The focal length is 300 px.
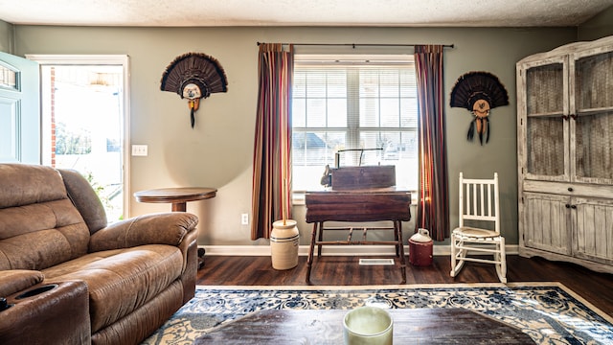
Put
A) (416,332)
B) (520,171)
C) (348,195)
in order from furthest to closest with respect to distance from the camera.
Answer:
(520,171) > (348,195) > (416,332)

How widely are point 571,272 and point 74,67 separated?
17.9ft

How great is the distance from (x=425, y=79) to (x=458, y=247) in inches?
68.2

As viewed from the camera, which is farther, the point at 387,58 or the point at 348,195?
the point at 387,58

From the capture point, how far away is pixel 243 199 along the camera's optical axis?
327 centimetres

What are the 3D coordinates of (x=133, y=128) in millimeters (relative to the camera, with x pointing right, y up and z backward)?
(-1900, 479, -3268)

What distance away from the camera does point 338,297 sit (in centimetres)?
221

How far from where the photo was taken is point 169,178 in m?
3.29

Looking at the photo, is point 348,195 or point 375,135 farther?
point 375,135

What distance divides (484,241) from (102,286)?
2.70 metres

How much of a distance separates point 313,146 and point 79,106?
4.29 m

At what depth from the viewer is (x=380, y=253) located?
3.22m

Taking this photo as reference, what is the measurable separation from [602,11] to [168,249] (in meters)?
4.40

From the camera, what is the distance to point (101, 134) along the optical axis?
4980mm

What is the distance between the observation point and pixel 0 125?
2850 mm

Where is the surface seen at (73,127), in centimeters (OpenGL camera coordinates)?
(-377, 72, -481)

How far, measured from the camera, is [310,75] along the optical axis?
3.30m

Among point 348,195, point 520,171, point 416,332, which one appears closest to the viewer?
point 416,332

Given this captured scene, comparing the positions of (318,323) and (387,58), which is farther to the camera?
(387,58)

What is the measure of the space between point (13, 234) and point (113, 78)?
14.3 feet

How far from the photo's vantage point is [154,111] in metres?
3.27

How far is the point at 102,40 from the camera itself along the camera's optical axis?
327 cm

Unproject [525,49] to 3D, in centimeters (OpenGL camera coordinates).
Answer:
(237, 134, -322)
